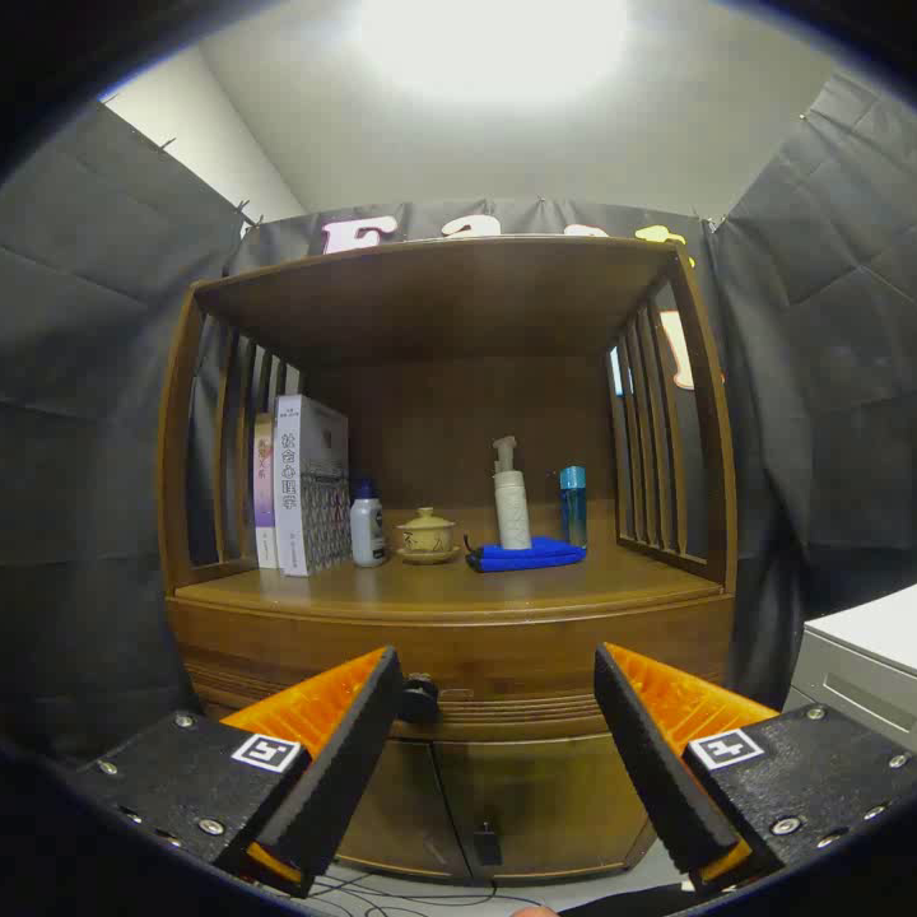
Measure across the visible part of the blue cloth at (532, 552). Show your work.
Physical size ≈ 15.9 cm
Opposite edges: (469, 560), (582, 547)
Apparent size = √((582 - 469)² + (560 - 547)²) = 114 px
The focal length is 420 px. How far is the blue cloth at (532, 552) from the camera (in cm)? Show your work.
Depth = focal length · physical size / apparent size = 420 · 15.9 / 114 = 58.6 cm
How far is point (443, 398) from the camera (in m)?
0.736
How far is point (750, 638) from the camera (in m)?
1.051
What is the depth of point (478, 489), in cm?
72.0
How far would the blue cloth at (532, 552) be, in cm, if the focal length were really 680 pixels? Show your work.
Depth = focal length · physical size / apparent size = 680 · 15.9 / 114 = 94.8 cm
